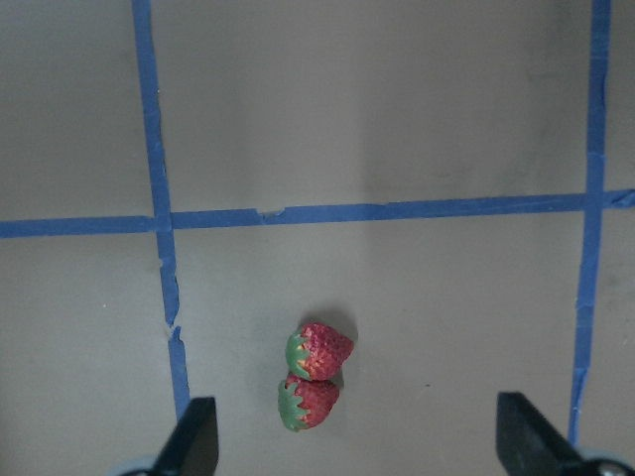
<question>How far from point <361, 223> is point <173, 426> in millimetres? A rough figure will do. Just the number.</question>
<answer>174</answer>
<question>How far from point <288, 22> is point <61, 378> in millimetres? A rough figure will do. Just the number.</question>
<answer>250</answer>
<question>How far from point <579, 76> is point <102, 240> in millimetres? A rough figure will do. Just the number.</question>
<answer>279</answer>
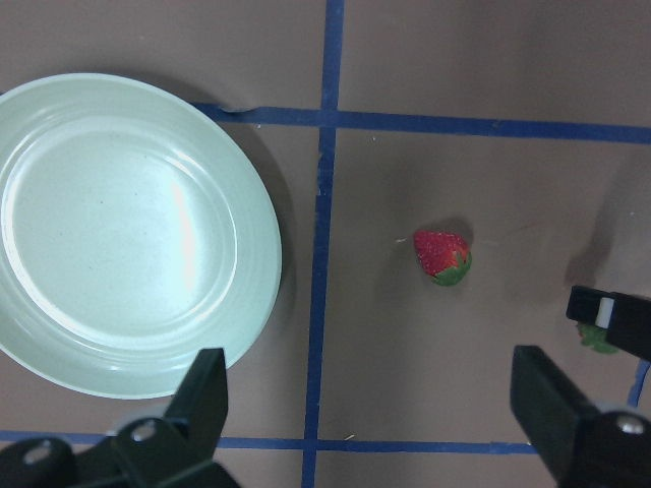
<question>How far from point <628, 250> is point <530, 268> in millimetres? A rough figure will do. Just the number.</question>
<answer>65</answer>
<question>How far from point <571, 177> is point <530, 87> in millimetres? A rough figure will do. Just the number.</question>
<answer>62</answer>
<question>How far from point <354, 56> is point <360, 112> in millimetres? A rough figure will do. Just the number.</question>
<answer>31</answer>
